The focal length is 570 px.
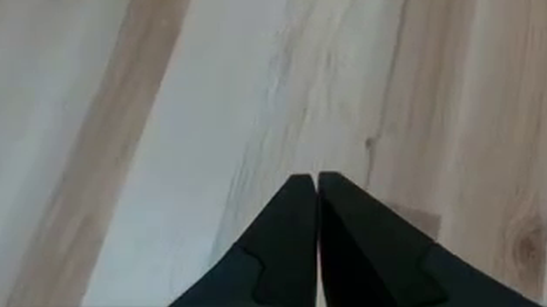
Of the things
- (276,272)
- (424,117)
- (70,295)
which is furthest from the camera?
(424,117)

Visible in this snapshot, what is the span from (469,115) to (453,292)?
7.87 inches

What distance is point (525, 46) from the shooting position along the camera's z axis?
0.26 metres

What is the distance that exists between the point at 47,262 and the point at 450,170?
17.1 cm

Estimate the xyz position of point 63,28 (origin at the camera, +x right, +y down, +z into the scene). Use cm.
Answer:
(-9.9, -5.9, 26.0)

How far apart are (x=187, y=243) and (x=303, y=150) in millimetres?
62

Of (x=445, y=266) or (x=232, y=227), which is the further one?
(x=232, y=227)

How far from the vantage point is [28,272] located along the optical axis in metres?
0.23

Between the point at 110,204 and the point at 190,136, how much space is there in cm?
4.4

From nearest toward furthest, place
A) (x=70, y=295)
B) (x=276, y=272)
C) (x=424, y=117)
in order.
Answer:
(x=276, y=272), (x=70, y=295), (x=424, y=117)

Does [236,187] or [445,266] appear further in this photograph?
[236,187]

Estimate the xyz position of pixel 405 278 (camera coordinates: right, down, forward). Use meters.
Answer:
(0.015, 0.014, 0.067)

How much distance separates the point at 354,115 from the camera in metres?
0.25

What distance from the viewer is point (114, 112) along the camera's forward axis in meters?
0.25

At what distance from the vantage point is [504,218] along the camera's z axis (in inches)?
9.35

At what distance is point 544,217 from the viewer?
0.781 ft

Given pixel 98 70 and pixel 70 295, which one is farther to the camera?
pixel 98 70

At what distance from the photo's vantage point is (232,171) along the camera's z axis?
0.24 m

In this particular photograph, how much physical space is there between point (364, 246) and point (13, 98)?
0.725 ft

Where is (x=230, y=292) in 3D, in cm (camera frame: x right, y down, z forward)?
(-0.5, 1.5, 6.3)

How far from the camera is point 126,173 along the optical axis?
0.24 meters

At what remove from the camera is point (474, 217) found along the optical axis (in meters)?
0.24

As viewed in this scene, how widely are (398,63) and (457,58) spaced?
2.8 cm
